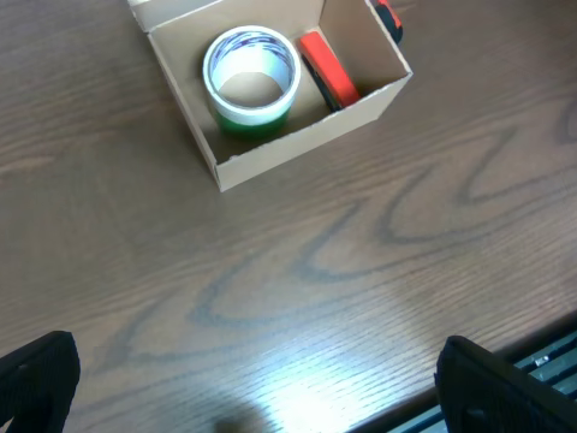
Right now, the white tape roll is 36 cm from the gripper tips.
Per the wrist feed, pointing the jaws at the box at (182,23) needs a move up.
From the viewpoint of this photo, the box is 35 cm away.
With the gripper as reference, the box sits to the left.
